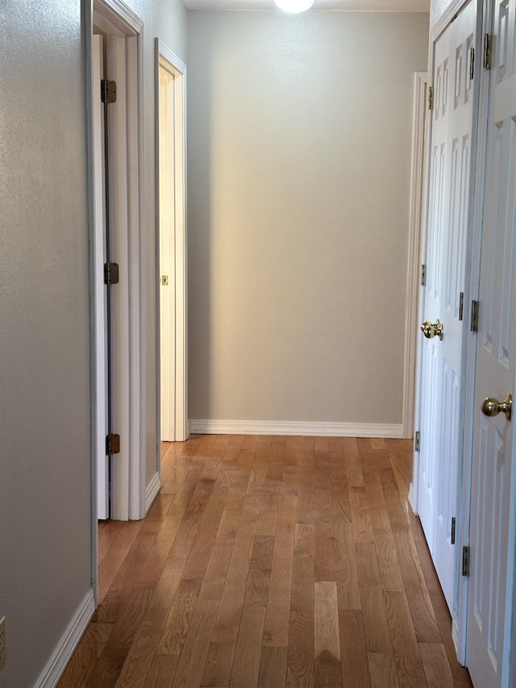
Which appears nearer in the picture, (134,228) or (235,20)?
(134,228)

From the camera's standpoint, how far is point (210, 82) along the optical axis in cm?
488

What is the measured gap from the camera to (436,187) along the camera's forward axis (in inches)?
136

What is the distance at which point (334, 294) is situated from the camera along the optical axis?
16.4 feet

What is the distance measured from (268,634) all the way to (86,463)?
2.71 ft

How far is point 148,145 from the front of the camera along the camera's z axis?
12.3 feet

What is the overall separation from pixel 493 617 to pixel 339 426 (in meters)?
3.01

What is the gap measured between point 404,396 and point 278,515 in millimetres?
1566

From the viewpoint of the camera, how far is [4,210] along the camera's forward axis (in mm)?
1961

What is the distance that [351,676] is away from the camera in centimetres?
248

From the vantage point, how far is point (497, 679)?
2.04 metres

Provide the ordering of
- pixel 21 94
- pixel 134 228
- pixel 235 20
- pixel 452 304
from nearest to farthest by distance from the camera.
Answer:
pixel 21 94 < pixel 452 304 < pixel 134 228 < pixel 235 20

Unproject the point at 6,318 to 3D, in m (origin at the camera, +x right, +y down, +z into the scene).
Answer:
(-0.61, -0.06, 1.99)

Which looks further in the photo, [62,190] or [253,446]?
[253,446]

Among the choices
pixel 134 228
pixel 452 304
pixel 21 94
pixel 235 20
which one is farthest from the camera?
pixel 235 20

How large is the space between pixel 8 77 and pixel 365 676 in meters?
1.95

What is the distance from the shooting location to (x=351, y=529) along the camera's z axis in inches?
143

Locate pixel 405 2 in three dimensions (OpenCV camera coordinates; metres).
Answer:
(0.82, -1.89, 4.55)

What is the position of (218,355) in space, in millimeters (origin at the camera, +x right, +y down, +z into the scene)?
(-243, 70, 5129)

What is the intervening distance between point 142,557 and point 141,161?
1.66m

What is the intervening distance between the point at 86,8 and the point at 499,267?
61.8 inches

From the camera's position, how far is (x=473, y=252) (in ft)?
8.15

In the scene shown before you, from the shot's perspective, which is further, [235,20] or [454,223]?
[235,20]
